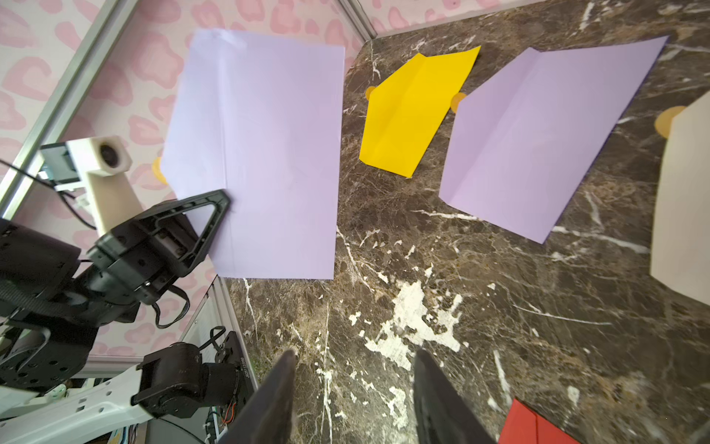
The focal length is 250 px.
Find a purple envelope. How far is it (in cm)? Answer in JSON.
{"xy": [533, 125], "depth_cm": 29.3}
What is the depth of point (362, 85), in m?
0.582
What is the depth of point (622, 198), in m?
0.222
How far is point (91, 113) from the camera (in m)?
0.462
